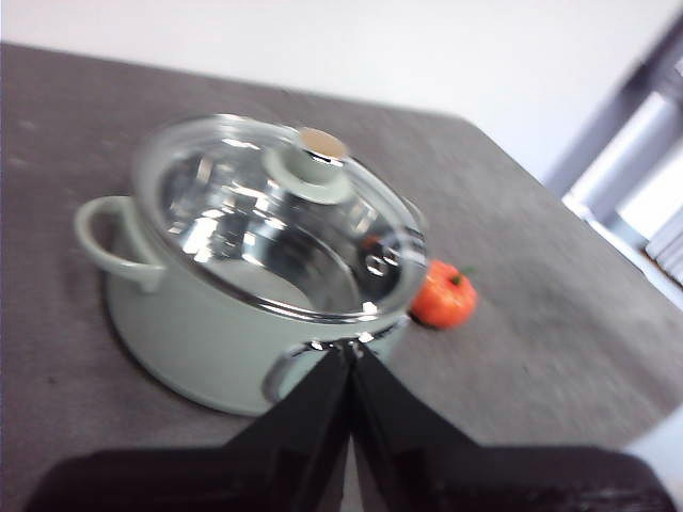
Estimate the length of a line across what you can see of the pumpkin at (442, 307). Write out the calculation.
True size ~ 7.4 cm
Edge pixels: (433, 328), (459, 271)
Size in pixels = sqrt((459 - 433)**2 + (328 - 271)**2) = 63 px
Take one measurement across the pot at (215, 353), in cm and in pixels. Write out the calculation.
True size ~ 19.5 cm
Edge pixels: (137, 149), (335, 341)
Size in pixels = sqrt((335 - 137)**2 + (341 - 149)**2) = 276 px
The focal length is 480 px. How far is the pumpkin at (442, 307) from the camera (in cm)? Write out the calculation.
Distance from the camera = focal length * true size / size in pixels = 480 * 7.4 / 63 = 56.4 cm
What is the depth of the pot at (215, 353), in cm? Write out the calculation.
Distance from the camera = focal length * true size / size in pixels = 480 * 19.5 / 276 = 33.9 cm
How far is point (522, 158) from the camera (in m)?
1.468
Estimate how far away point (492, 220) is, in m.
0.844
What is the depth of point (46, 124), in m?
0.556
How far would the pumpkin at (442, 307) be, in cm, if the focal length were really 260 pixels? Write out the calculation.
Distance from the camera = focal length * true size / size in pixels = 260 * 7.4 / 63 = 30.5 cm
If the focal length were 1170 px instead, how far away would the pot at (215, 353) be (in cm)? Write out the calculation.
Distance from the camera = focal length * true size / size in pixels = 1170 * 19.5 / 276 = 82.7 cm
